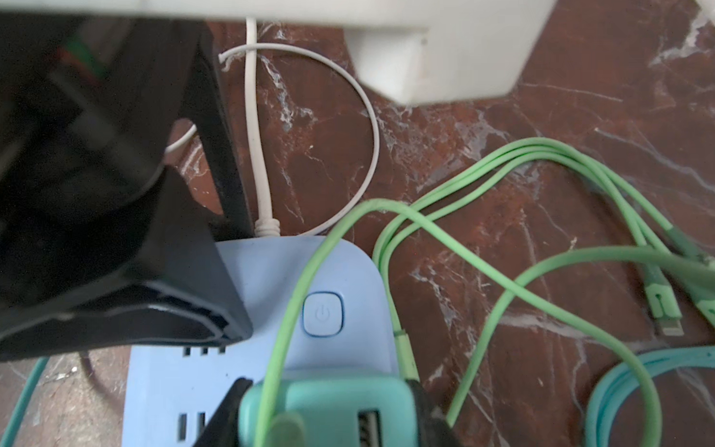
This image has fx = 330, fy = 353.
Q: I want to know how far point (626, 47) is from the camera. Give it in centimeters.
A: 22.3 cm
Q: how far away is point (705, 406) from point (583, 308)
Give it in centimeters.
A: 5.8 cm
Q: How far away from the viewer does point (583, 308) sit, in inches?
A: 6.7 in
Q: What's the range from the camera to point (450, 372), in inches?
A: 6.1 in
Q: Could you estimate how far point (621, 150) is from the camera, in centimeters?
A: 19.9 cm
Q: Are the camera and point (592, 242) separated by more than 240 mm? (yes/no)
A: no
